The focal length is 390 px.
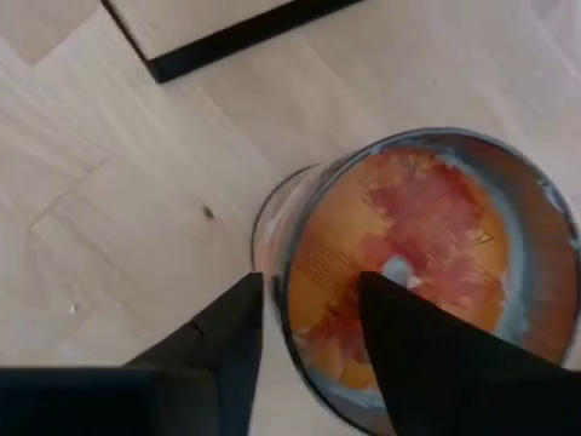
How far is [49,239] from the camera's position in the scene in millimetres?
160

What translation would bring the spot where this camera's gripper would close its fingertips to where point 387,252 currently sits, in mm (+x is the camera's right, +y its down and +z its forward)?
(22, -9, 0)

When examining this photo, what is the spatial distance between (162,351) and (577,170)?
8.64 inches

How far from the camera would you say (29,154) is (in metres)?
0.16

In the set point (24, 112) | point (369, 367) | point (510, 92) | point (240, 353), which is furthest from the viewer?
point (510, 92)

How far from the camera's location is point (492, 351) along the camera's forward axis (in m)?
0.06

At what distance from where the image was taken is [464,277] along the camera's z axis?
4.62 inches

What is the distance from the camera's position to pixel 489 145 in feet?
0.35

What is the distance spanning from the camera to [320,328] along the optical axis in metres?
0.11

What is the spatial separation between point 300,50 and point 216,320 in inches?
5.37

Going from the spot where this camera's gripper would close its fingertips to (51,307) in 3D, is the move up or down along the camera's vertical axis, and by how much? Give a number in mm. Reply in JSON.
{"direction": "down", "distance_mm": 19}

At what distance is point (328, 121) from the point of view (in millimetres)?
177

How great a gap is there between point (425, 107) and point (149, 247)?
0.461 ft

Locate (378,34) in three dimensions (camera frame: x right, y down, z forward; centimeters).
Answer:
(3.9, -8.2, 17.8)

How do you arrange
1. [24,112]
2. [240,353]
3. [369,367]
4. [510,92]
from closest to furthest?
[240,353] → [369,367] → [24,112] → [510,92]

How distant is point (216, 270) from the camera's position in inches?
6.86

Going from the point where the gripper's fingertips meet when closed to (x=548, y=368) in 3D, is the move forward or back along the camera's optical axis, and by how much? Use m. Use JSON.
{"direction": "back", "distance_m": 0.052}

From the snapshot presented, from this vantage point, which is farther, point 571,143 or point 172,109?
point 571,143

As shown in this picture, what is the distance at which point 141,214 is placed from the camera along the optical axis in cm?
16.6

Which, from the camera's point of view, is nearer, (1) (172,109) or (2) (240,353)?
(2) (240,353)

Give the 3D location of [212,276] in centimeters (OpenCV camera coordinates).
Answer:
(-3.5, 2.6, 17.4)

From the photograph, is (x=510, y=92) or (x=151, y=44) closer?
(x=151, y=44)

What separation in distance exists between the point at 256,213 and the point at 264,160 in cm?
2.4

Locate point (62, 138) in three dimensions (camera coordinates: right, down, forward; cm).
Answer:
(-9.5, -3.3, 15.8)

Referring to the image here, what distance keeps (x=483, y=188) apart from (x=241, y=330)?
8.2cm

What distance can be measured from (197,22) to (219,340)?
0.14 metres

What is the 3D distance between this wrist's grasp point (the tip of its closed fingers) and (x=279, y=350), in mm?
86
